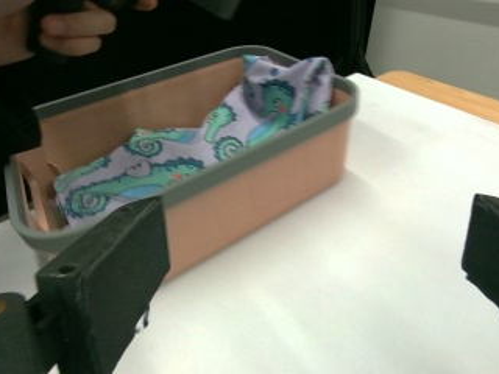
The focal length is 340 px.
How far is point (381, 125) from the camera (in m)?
0.397
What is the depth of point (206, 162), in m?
0.327
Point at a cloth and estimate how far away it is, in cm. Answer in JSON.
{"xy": [281, 95], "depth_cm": 33.4}
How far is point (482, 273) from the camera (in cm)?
8.8
